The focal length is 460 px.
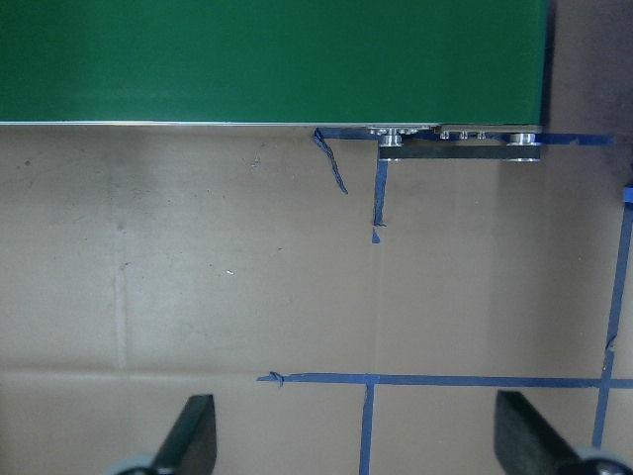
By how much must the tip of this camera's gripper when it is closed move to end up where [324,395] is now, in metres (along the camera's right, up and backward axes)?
(-0.005, -0.101, -0.304)

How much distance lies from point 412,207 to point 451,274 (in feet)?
0.250

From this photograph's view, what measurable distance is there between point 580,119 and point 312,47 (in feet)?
0.851

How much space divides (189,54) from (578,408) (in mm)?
493

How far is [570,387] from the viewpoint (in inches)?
18.29

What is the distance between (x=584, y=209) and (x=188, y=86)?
14.65 inches

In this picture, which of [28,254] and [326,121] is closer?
[326,121]

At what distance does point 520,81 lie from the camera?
1.150ft

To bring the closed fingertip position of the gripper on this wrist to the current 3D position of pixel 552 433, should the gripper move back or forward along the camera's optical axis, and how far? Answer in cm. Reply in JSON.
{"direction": "back", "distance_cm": 4.3}

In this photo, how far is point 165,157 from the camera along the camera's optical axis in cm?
42.6

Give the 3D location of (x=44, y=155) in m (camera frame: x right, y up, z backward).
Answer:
(-0.254, 0.076, -0.425)

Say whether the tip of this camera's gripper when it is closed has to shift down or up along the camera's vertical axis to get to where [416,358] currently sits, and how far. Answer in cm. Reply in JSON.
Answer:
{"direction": "down", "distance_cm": 6.3}

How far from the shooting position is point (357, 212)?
0.436 m

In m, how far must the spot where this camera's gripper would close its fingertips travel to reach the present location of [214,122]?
0.260

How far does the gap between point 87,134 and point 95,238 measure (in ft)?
0.320

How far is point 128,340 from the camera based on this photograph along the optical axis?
454mm

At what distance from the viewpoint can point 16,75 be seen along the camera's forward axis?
349 millimetres

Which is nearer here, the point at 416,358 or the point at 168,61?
the point at 168,61

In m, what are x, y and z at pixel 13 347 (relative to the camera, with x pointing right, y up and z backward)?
(-0.303, -0.109, -0.454)

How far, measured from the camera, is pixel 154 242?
1.439ft

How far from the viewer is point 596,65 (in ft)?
1.362

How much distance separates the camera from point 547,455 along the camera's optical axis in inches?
4.37

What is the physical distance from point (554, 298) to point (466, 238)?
0.351 feet

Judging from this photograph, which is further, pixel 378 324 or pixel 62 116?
pixel 378 324

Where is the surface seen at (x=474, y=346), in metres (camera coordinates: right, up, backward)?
(0.155, -0.109, -0.457)
